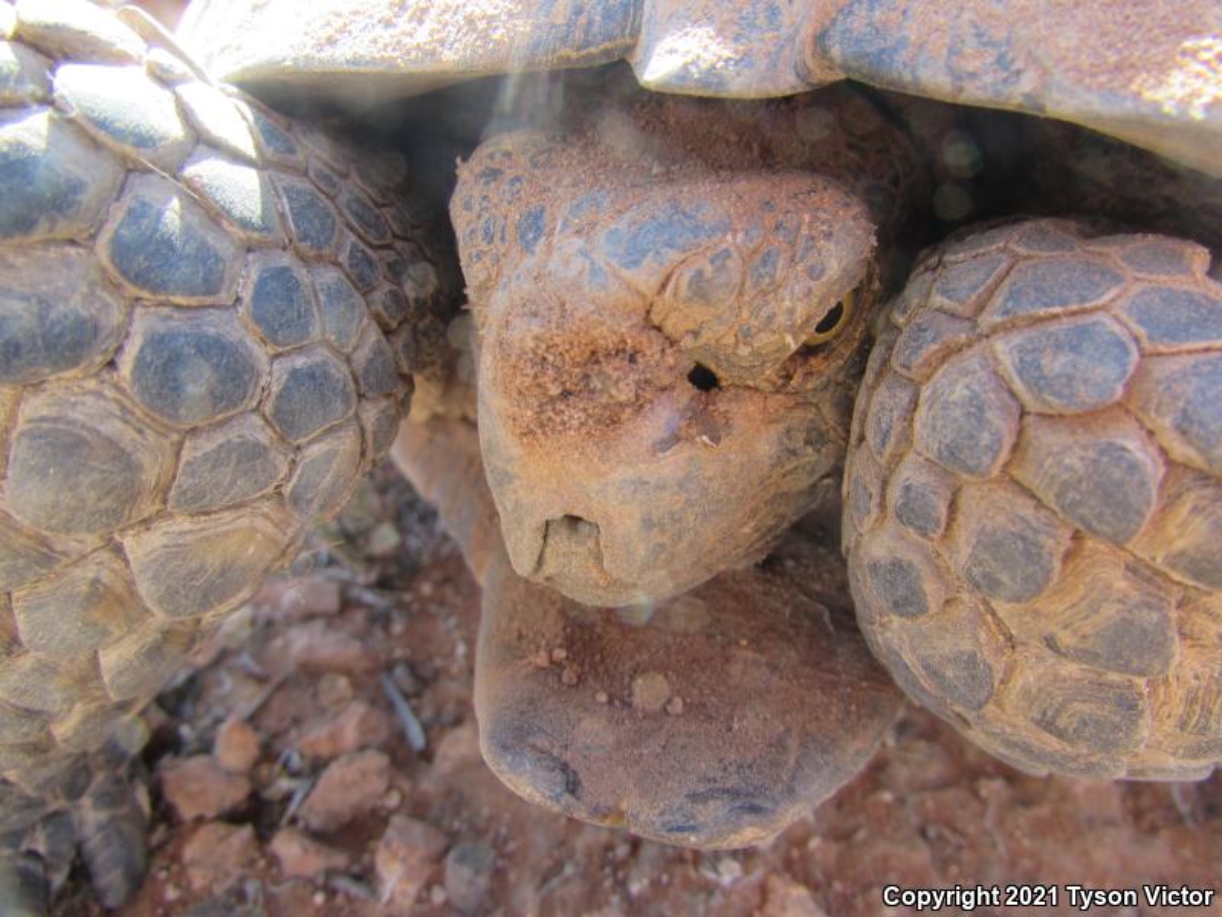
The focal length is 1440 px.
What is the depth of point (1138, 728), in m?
0.130
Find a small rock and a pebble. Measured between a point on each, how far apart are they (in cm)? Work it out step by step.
Small rock: pixel (345, 732), depth ≈ 19.0 cm
Pebble: pixel (329, 650), depth ≈ 20.4 cm
Gap in the image plane ≈ 1.0 cm
Depth gap = 20.4 − 19.0 = 1.4 cm
Straight-line distance = √(gap in the image plane² + depth gap²) = √(1.0² + 1.4²) = 1.7 cm
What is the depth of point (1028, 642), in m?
0.130
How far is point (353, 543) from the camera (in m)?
0.224
